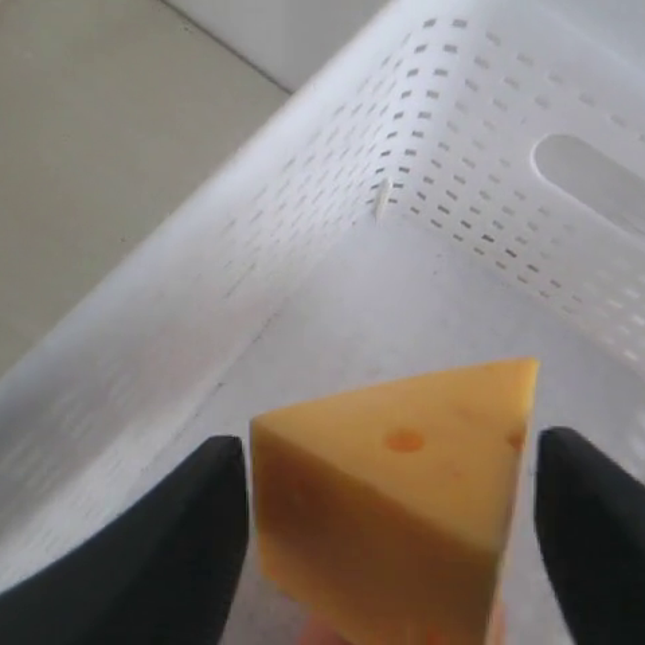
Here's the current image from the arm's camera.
How far is it from the fingertips to the yellow cheese wedge located at (398, 499)?
a. 1cm b. 2cm
-> b. 2cm
